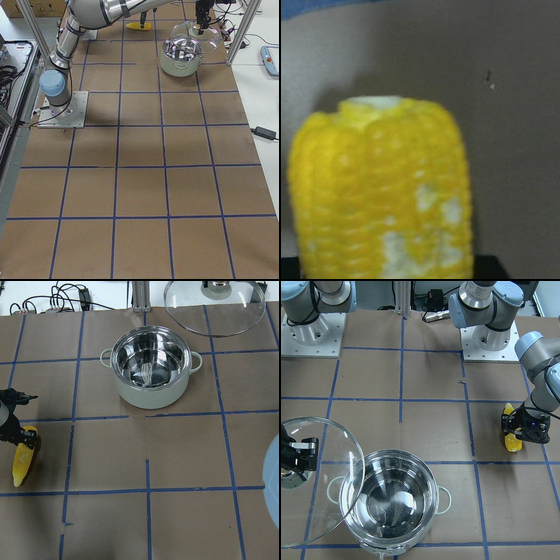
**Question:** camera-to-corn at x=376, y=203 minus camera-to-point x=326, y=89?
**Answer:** -3.3 cm.

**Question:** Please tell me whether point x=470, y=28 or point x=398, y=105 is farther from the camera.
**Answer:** Point x=470, y=28.

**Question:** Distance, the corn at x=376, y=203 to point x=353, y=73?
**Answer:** 5.2 cm.

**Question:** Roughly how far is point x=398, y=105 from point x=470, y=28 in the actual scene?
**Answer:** 4.4 cm.

